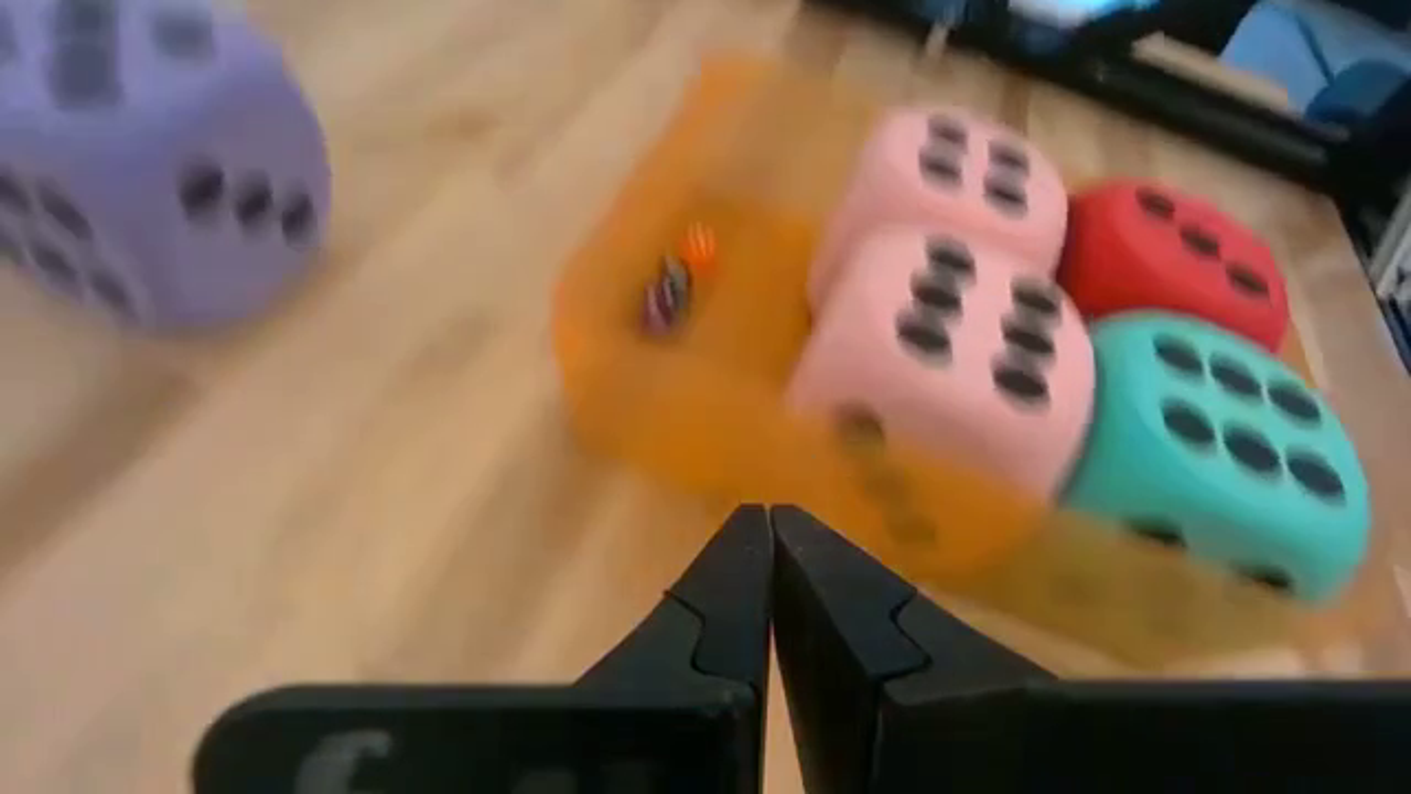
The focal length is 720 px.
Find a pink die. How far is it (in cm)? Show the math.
Pixel: (949, 351)
Endpoints: (829, 302), (1092, 398)
Span in the image = √((1092 - 829)² + (398 - 302)²) = 280 px
Actual span ≈ 8.0 cm
Depth = focal length · actual span / span in the image = 720 · 8.0 / 280 = 20.6 cm
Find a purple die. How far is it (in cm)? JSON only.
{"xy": [164, 155], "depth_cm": 19.3}
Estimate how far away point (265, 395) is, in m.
0.235
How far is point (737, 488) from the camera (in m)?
0.238
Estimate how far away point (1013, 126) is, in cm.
46.8
